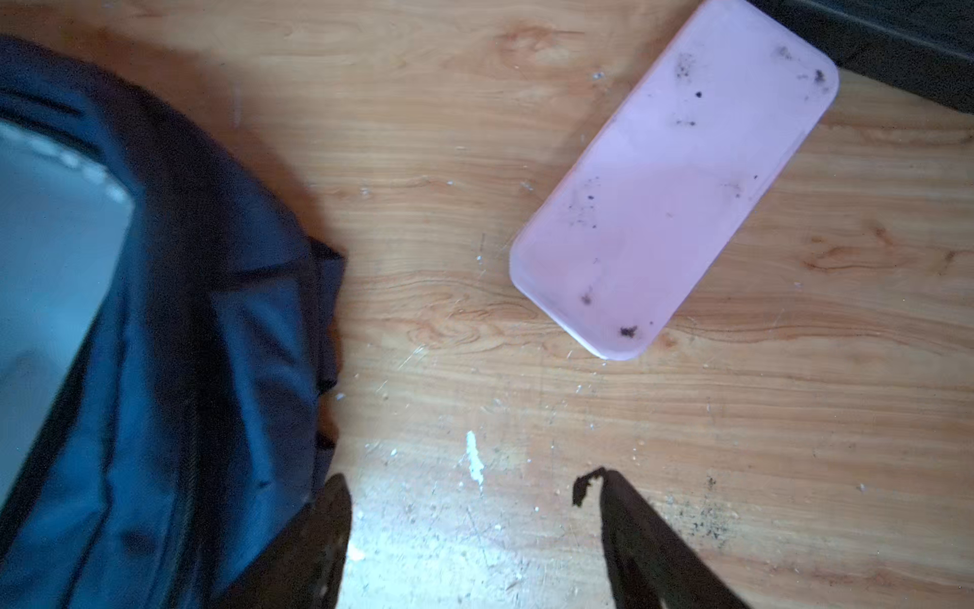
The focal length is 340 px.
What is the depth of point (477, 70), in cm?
23.6
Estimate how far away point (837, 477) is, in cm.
19.3
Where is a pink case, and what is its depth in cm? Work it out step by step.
Position in the image: (647, 208)
Edges: (558, 322), (787, 30)
Apparent span = √((787 − 558)² + (322 − 30)²) = 371 px
Actual span ≈ 20.5 cm
Depth = focal length × actual span / apparent span = 340 × 20.5 / 371 = 18.8 cm
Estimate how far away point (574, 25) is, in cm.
23.5
